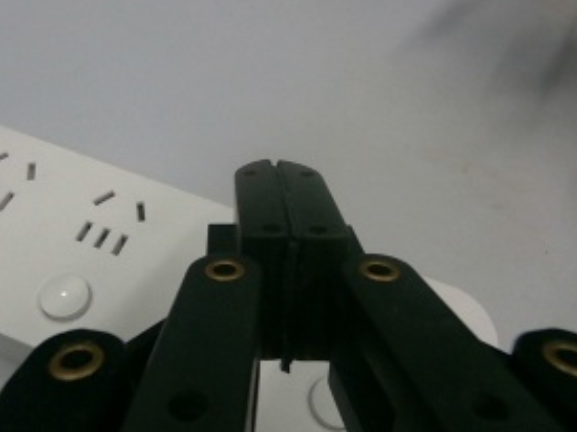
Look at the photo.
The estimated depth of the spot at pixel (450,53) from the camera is 29 cm.
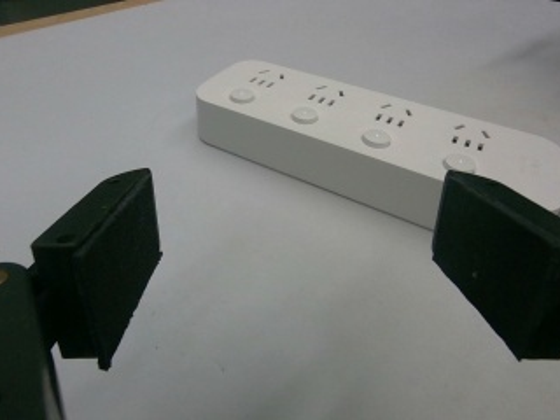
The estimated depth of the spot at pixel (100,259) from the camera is 8 cm.
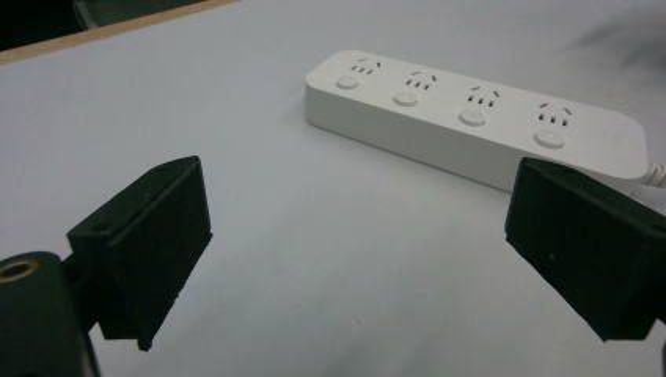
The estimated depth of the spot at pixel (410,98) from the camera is 21 cm.
